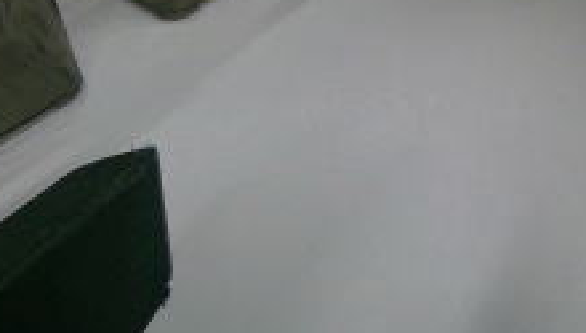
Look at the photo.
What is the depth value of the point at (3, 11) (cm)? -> That's 18.2 centimetres.
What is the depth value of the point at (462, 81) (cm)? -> That's 22.1 centimetres.
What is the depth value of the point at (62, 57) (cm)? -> That's 20.6 centimetres.
